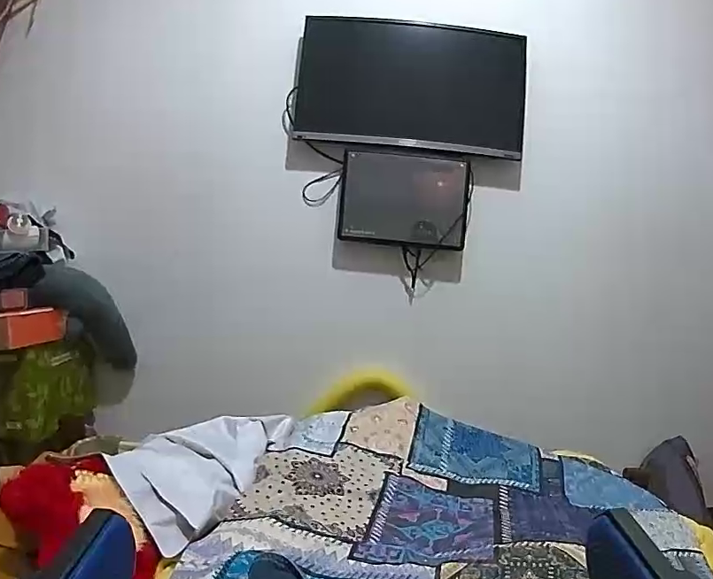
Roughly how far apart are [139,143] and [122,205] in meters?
0.233

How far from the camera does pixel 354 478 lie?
2.979 ft

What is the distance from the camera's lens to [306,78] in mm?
1722

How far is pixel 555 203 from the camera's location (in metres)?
1.772

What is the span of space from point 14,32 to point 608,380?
9.139 ft

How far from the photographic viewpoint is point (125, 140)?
5.983 ft

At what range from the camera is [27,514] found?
1.940ft

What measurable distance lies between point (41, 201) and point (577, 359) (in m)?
2.091

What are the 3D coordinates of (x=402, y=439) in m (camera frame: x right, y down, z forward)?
(0.090, 0.291, 1.030)

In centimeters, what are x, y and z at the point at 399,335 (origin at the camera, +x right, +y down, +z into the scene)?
(14.4, 15.3, 183.8)

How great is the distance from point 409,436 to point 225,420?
39.2 cm

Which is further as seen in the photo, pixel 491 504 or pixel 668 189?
pixel 668 189

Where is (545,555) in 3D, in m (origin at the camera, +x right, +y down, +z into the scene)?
(0.257, 0.352, 0.639)

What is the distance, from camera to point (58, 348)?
158.9 centimetres

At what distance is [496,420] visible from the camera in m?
1.846

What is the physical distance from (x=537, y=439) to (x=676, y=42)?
5.380 feet

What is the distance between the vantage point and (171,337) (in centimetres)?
187.0

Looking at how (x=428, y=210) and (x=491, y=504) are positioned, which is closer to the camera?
(x=491, y=504)

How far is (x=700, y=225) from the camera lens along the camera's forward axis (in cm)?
174.6

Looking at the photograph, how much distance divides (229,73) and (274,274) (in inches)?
29.18
